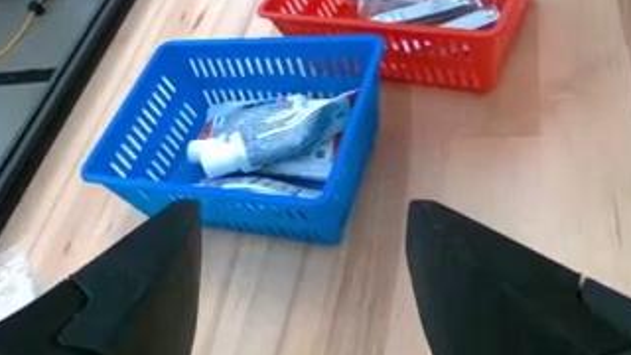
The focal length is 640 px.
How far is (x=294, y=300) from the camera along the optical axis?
329mm

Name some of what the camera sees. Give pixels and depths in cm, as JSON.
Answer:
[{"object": "blue basket", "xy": [245, 137], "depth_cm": 36.6}]

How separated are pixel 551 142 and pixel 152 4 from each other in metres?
0.37

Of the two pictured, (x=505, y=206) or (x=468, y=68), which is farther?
(x=468, y=68)

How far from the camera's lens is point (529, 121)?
0.35 m

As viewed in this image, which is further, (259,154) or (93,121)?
(93,121)

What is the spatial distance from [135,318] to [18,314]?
0.041 ft

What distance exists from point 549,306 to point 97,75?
1.620ft

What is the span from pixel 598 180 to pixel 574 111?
46 millimetres

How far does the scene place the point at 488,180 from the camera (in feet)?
1.11

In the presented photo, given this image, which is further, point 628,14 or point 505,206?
point 628,14

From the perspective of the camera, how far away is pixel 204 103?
426 millimetres

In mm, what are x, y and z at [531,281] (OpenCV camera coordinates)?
(25, 12, 78)

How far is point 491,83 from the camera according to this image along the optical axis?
37.2 cm

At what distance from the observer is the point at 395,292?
0.32m

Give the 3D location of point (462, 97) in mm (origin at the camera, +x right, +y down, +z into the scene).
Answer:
(84, -47, 379)

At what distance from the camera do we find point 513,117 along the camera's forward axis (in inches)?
14.17

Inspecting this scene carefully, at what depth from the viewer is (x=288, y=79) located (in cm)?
38.9
